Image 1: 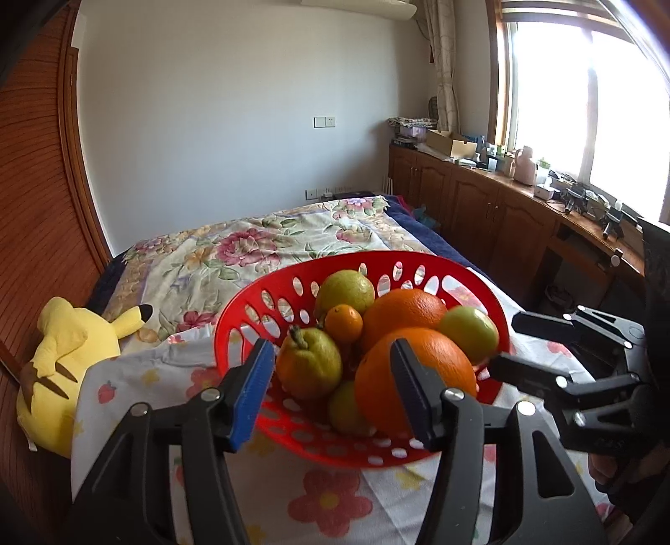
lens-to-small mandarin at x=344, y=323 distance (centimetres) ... 21.7
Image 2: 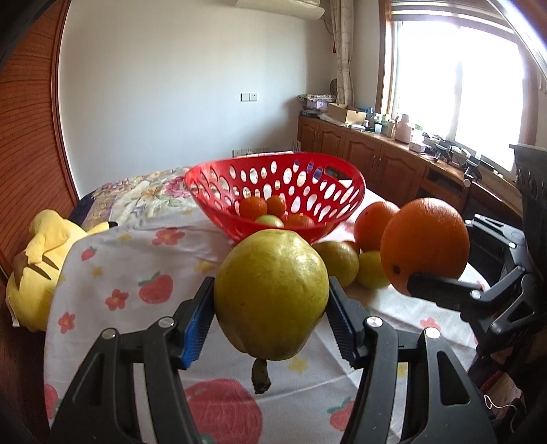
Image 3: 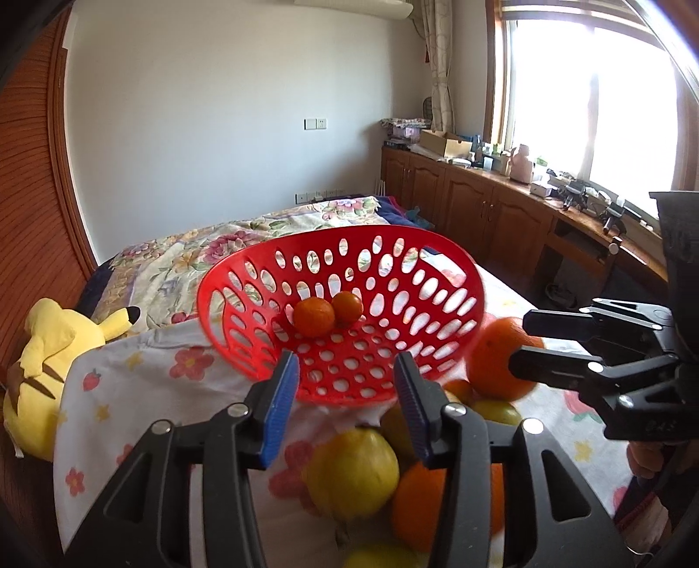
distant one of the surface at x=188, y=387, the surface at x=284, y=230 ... surface at x=284, y=230
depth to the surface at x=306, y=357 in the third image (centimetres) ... 27.2
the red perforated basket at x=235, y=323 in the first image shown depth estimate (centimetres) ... 20.5
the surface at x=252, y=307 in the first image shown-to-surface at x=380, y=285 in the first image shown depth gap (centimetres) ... 6.8
